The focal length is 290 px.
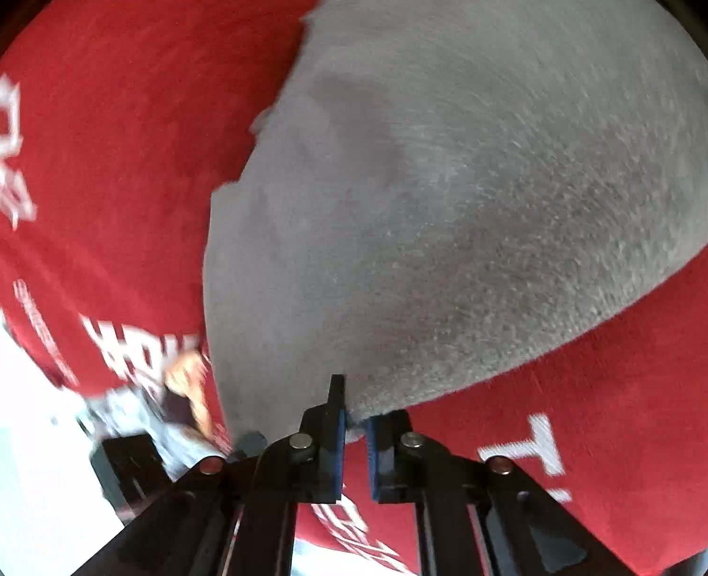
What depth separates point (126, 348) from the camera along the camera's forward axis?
0.476 m

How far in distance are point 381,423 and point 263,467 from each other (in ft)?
0.137

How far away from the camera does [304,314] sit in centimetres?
16.2

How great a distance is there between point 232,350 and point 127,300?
347 mm

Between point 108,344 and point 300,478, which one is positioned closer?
point 300,478

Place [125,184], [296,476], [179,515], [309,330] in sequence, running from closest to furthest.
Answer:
[179,515]
[296,476]
[309,330]
[125,184]

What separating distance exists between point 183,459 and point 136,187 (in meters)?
0.733

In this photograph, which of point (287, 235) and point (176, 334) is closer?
point (287, 235)

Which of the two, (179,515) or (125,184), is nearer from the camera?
(179,515)

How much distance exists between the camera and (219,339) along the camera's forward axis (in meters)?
0.213

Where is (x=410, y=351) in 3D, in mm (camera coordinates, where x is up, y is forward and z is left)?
(-24, 107, -21)

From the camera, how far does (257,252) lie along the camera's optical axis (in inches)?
7.89

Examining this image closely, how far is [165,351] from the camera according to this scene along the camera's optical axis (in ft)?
1.689

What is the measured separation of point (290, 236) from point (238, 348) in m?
0.089

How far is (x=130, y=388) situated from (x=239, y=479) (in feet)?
2.845

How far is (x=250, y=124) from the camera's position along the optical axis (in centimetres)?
25.5

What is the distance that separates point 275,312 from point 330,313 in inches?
1.85

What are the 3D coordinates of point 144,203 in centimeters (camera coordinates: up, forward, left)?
(10.1, 26.0, 23.8)

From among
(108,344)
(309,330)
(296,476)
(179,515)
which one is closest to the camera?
(179,515)

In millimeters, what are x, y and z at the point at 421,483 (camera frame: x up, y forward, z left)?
(-50, 61, -18)

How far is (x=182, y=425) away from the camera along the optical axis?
63.4cm

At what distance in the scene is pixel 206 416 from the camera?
64.0cm

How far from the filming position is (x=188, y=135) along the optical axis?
222mm
